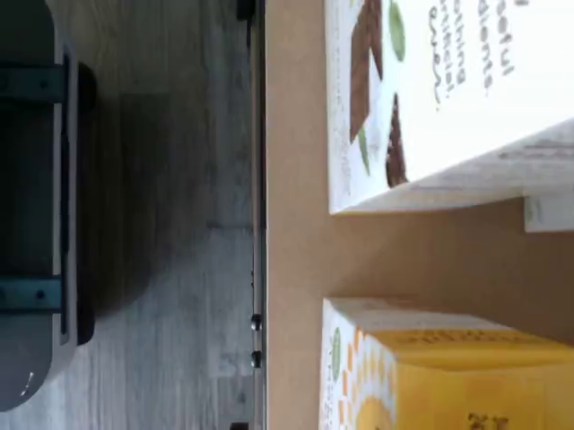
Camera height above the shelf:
252 millimeters
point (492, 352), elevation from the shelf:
128 millimeters
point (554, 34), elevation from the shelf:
192 millimeters
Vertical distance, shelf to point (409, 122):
136 millimeters
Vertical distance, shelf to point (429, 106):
149 millimeters
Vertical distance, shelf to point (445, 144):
155 millimeters
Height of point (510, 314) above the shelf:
0 millimeters
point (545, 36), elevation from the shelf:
190 millimeters
